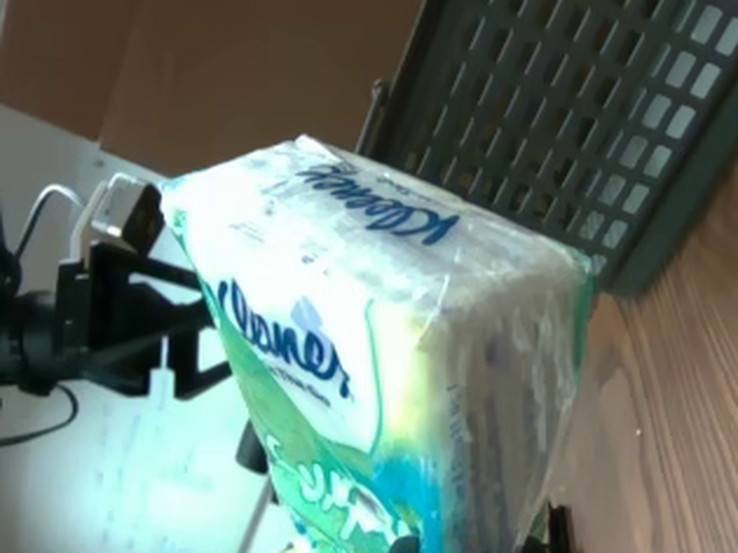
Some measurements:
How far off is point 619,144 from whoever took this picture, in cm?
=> about 58.5 cm
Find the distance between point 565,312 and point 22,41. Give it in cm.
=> about 103.4 cm
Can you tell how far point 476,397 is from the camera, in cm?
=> about 7.2 cm
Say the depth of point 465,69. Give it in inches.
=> about 22.3 in
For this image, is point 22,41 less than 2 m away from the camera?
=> yep
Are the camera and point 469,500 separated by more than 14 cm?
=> nope
